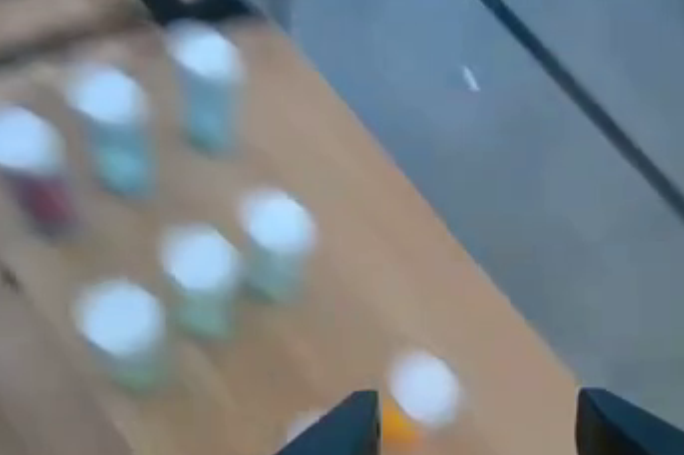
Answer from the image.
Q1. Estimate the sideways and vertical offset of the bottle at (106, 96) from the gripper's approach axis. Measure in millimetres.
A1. Left by 146 mm and up by 43 mm

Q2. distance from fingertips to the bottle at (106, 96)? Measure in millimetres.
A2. 241 mm

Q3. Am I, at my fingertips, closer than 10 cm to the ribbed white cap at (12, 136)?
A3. No

